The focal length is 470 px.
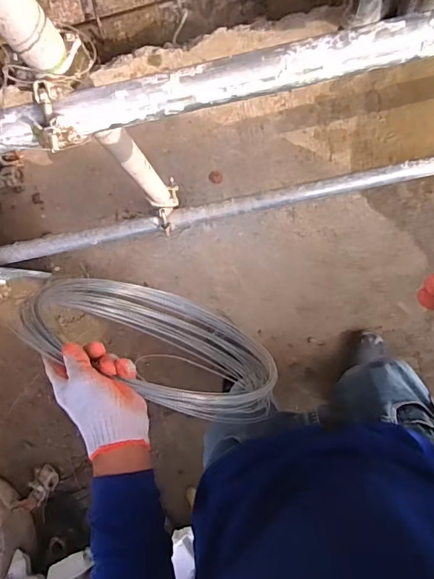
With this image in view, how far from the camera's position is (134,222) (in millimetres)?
1275

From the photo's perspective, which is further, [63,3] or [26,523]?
[63,3]

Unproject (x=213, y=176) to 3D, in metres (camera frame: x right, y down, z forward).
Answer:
(-0.013, -0.368, 1.529)

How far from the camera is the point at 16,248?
1.306 metres

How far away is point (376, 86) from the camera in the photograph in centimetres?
149.5

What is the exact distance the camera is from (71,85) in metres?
0.532

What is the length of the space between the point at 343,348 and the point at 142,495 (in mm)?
1095

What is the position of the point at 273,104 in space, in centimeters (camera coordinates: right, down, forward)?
(18.5, -60.0, 152.0)

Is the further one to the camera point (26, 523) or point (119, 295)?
point (26, 523)

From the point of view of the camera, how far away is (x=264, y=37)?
1.549m

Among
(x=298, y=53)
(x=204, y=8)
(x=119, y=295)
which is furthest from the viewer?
(x=204, y=8)

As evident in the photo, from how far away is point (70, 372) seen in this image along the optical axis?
1.712 feet

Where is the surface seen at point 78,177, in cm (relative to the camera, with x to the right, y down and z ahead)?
(-46.2, -37.3, 156.7)

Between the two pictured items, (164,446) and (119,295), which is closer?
(119,295)

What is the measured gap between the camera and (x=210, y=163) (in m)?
1.547

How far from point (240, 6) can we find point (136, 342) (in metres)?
1.269

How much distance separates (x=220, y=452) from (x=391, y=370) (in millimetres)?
326

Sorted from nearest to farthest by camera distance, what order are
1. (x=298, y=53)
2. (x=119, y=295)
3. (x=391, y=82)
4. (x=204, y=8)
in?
(x=298, y=53), (x=119, y=295), (x=391, y=82), (x=204, y=8)

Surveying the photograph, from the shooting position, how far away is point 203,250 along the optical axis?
1.532 metres

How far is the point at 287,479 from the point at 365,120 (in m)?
1.308

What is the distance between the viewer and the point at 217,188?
1535mm

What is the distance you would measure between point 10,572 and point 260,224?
49.72 inches

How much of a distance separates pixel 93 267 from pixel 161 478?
2.413 feet
